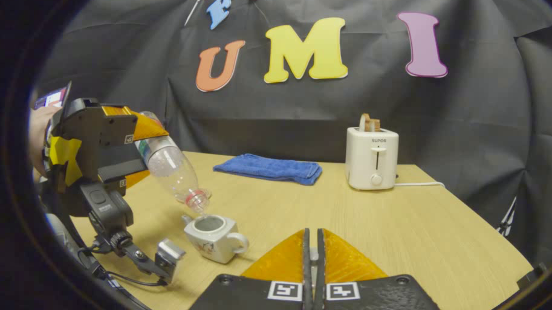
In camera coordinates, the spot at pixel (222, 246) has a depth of 21.2 cm.
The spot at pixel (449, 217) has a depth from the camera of 24.1 cm.
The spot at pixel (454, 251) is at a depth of 15.3 cm.
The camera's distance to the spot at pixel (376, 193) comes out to 42.4 cm.
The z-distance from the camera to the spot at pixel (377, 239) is 24.7 cm.
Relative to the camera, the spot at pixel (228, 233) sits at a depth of 22.2 cm.
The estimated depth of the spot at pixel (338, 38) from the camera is 57.6 cm.
